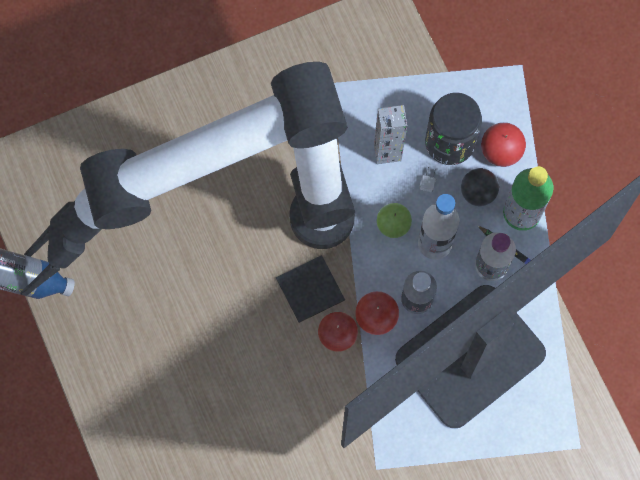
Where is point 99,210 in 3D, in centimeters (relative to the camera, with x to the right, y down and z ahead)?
(-32.2, -4.3, 224.8)

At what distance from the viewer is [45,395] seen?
132.28 inches

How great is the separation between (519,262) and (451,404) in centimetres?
28.1

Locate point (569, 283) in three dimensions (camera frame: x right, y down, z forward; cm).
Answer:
(55.7, 9.7, 343.5)

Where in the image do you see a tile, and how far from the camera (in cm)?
(310, 288), 265.6 cm

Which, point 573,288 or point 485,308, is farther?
point 573,288

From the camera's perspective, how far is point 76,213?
7.623 ft

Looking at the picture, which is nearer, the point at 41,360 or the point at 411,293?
the point at 411,293

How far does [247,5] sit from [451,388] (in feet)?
4.456

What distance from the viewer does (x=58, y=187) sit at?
271.2 cm

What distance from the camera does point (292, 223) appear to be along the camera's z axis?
265.9 cm

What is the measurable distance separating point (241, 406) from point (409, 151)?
0.543 meters

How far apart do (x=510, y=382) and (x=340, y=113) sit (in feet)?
2.283

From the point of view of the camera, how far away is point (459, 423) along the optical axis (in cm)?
258.5

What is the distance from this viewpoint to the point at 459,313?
2.639m

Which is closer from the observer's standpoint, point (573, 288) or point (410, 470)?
point (410, 470)

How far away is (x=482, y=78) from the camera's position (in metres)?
2.772

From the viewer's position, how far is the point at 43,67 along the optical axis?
357.7cm
